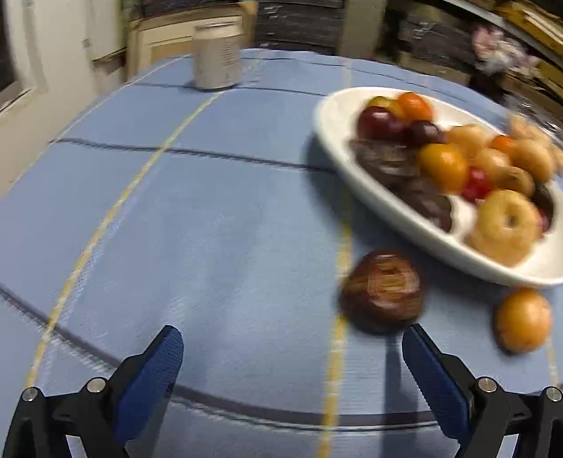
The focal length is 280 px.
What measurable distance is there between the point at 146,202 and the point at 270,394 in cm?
14.6

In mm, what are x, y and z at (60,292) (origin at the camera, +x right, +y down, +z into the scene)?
(-136, 35, 124)

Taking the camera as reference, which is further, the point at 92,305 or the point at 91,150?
the point at 91,150

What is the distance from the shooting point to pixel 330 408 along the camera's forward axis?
0.097 meters

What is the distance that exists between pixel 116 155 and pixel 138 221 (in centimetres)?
9.8

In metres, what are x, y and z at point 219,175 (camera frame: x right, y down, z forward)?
(-0.045, -0.039, 0.193)

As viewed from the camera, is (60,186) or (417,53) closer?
(60,186)

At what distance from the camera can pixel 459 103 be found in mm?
377

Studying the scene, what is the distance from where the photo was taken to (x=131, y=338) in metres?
0.113

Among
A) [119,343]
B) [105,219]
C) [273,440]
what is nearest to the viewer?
[273,440]

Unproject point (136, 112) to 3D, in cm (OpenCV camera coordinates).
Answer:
(-16.9, -13.8, 26.9)

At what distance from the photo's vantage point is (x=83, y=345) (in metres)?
0.106

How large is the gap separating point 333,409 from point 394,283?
0.063 meters

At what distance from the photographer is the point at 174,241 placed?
0.153 metres

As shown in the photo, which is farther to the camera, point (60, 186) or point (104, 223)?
point (60, 186)

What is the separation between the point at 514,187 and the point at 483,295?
3.41 inches

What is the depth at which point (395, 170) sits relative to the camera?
156mm

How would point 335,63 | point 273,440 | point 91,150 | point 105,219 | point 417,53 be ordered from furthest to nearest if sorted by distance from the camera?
1. point 417,53
2. point 335,63
3. point 91,150
4. point 105,219
5. point 273,440

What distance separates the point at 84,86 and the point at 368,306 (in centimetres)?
143.9

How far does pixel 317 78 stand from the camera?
1.178 ft

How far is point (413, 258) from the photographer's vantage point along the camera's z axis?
15.0 cm

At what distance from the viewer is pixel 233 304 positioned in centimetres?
12.9

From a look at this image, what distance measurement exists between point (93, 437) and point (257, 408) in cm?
7.1
